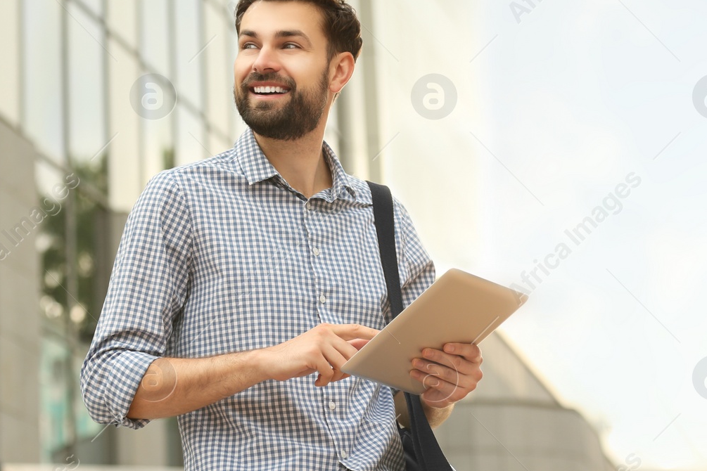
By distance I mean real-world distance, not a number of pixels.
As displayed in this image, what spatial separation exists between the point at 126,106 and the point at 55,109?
1.95 metres

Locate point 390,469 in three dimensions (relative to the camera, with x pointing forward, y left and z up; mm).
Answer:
(2878, -88, -567)

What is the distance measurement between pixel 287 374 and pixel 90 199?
572 inches

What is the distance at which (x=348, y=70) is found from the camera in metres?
3.26

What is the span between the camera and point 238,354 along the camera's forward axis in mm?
2596

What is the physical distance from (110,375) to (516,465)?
23.5 meters

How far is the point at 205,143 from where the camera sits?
20261mm

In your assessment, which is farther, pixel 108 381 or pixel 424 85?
pixel 424 85

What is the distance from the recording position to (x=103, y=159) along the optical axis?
1700 centimetres

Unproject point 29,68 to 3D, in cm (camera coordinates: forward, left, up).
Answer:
(1534, 423, 218)

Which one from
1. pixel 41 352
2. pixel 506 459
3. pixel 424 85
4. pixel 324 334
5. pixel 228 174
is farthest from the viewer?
pixel 424 85

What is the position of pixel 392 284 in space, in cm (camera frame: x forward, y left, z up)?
(310, -10, -13)

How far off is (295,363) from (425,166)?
2583 centimetres

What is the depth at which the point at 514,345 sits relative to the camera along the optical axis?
26645 mm

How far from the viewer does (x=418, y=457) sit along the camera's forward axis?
288 centimetres

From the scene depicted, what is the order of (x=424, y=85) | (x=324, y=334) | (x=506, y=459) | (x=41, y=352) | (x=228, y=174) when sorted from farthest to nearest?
1. (x=424, y=85)
2. (x=506, y=459)
3. (x=41, y=352)
4. (x=228, y=174)
5. (x=324, y=334)

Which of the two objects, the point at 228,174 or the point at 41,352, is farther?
the point at 41,352

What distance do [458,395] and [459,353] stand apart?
166mm

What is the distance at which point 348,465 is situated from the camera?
2683 millimetres

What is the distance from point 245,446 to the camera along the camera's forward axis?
2.68 m

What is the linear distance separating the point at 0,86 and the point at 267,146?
12.4m

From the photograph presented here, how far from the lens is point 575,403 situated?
1044 inches

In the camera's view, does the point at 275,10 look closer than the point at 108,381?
No
